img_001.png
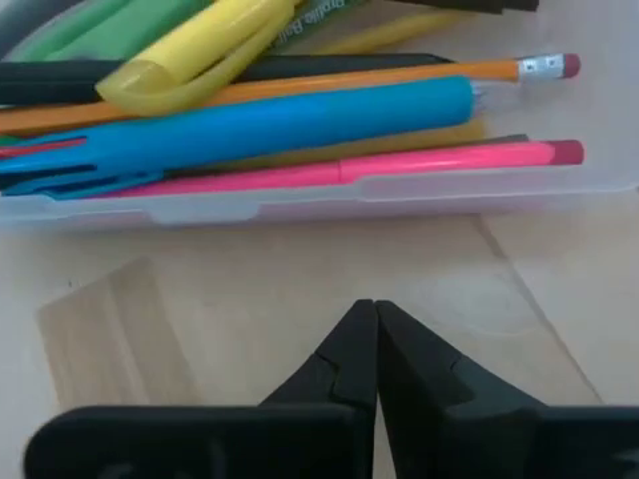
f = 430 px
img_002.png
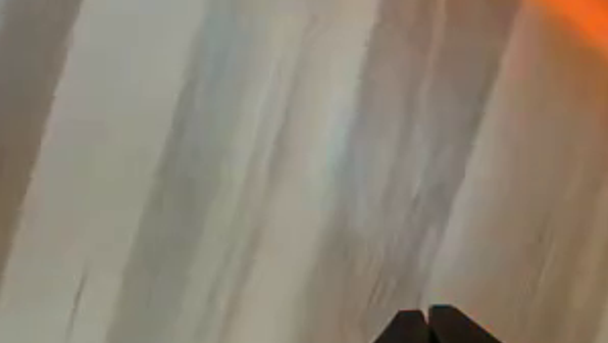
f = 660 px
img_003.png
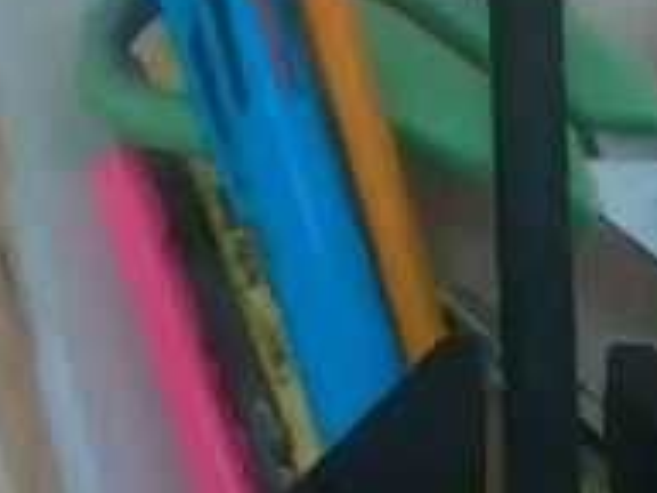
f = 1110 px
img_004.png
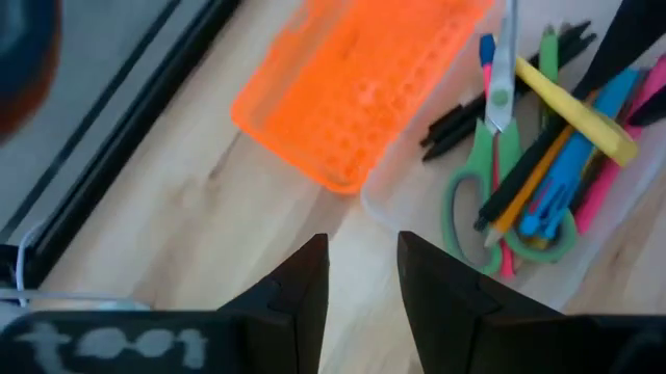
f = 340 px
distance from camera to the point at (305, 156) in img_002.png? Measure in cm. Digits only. 18.6
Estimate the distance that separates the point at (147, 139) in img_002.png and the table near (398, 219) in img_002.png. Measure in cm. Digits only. 8.2
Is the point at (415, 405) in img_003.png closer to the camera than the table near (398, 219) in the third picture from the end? yes
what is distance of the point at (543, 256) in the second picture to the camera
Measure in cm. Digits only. 15.9
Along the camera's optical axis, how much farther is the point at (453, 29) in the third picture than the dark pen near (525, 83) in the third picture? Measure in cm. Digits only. 5.1
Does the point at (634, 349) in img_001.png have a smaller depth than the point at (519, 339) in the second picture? yes
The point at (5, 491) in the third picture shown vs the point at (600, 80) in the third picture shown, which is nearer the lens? point at (600, 80) in the third picture shown
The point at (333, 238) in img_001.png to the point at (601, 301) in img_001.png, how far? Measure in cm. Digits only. 7.5
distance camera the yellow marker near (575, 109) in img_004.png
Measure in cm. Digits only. 19.5
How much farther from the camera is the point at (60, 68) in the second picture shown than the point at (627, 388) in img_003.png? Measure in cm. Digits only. 12.8
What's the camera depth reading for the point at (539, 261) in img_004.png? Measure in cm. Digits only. 19.7
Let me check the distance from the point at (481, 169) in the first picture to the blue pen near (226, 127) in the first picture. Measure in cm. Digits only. 6.4
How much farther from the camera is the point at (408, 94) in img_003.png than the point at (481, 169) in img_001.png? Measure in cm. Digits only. 5.1
